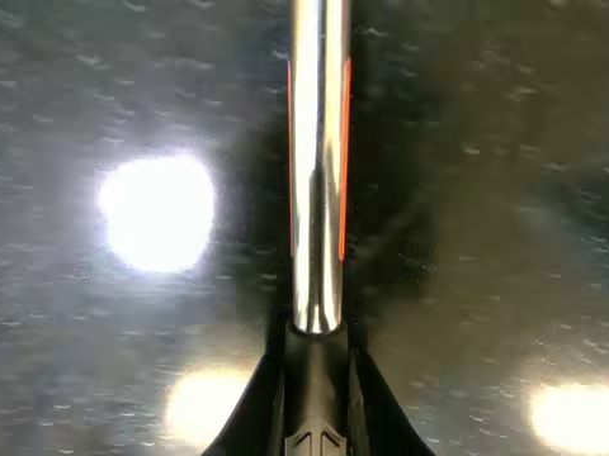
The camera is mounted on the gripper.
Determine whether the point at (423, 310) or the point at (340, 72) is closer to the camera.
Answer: The point at (340, 72)
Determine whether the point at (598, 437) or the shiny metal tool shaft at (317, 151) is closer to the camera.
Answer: The shiny metal tool shaft at (317, 151)
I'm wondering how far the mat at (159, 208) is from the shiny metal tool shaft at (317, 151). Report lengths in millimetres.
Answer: About 34 millimeters
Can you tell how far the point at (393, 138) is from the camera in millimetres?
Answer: About 77 millimeters
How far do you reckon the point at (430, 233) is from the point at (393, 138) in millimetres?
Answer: About 21 millimeters
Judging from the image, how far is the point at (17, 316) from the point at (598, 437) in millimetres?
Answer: About 141 millimeters
